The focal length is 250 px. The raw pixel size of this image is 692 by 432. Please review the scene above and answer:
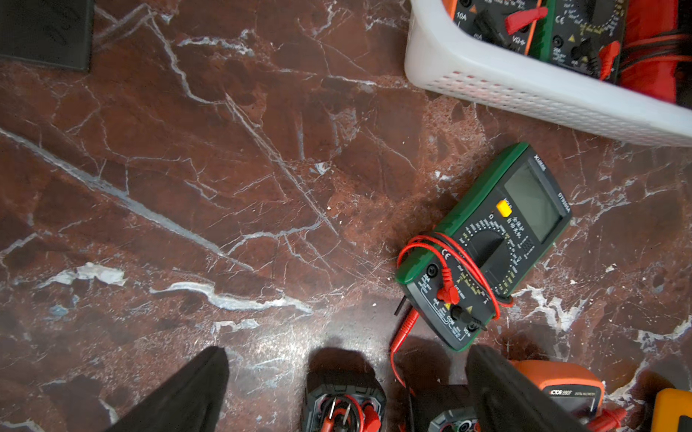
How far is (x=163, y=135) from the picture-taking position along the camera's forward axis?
19.2 centimetres

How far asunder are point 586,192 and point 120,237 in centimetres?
43.6

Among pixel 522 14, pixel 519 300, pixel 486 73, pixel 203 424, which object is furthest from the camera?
pixel 519 300

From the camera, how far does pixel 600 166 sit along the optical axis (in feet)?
0.882

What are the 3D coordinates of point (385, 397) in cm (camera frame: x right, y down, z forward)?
(3.2, 13.8, 20.2)

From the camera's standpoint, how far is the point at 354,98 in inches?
8.58

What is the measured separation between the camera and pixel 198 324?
201 mm

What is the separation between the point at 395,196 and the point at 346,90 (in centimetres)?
9.7

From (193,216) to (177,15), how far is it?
0.144m

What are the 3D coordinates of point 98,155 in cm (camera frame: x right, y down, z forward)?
(-18.3, -4.2, 18.5)

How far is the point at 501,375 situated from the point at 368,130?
0.188m

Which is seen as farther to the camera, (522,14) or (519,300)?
(519,300)

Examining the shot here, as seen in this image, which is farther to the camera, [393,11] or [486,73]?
[393,11]

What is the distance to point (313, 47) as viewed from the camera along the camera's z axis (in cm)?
21.0

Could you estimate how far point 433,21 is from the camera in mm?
117

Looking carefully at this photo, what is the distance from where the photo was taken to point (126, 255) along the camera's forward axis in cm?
19.1

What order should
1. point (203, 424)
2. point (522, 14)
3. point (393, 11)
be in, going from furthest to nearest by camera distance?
point (393, 11)
point (522, 14)
point (203, 424)

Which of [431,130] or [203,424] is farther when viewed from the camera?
[431,130]

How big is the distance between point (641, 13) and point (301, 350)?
0.405m

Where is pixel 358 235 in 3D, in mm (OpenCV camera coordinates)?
(11, 17, 223)

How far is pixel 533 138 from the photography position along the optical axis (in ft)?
0.828

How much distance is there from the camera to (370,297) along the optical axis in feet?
0.742

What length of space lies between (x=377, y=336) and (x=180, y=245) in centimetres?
18.1
